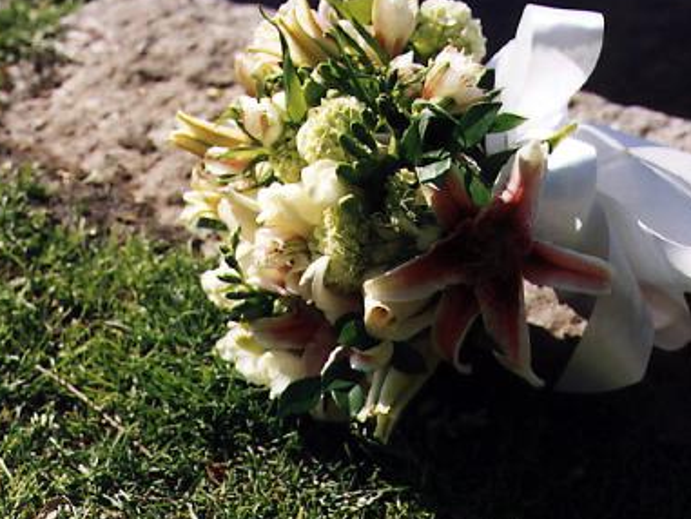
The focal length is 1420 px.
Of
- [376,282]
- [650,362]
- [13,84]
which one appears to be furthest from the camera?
[13,84]

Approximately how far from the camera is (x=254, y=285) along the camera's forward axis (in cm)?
237

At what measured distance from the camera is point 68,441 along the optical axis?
2.56 meters

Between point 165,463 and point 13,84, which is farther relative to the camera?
point 13,84

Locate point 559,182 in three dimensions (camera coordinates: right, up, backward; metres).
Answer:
(0.35, 0.12, -2.28)

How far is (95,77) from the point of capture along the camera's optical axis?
3529 millimetres

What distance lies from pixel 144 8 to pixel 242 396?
154 cm

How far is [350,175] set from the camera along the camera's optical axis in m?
2.18

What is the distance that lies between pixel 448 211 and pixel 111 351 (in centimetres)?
83

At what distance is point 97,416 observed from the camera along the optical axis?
2586mm

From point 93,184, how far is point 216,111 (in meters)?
0.34

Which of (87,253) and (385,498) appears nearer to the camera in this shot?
(385,498)

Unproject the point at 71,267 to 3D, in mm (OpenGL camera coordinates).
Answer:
(-561, -16, -2928)

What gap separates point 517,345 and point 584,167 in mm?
318

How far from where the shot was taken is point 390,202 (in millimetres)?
2193

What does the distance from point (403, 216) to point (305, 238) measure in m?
0.18

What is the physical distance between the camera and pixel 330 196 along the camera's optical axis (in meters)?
2.19

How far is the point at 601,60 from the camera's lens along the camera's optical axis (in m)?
3.97

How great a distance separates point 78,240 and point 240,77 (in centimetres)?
65

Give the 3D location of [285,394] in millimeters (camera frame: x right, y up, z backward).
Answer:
(-98, -221, -2331)

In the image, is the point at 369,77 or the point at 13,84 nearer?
the point at 369,77

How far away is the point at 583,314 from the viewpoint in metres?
2.57

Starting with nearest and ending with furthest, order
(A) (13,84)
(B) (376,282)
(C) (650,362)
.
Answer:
1. (B) (376,282)
2. (C) (650,362)
3. (A) (13,84)
